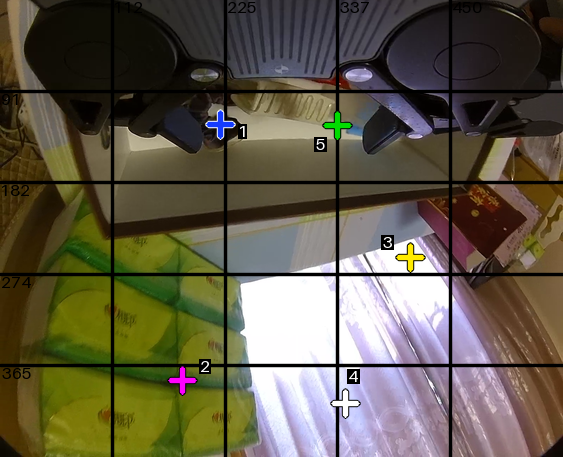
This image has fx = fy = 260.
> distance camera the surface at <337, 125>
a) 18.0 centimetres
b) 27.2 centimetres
b
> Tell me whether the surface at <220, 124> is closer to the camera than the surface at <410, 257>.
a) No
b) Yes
b
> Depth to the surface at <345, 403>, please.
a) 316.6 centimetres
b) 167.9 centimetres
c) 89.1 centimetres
c
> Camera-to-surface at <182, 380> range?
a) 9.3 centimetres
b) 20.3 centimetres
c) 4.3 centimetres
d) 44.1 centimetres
b
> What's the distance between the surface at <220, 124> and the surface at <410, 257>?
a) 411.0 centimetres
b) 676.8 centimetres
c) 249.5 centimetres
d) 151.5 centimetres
d
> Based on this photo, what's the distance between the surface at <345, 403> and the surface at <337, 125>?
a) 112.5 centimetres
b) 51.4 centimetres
a
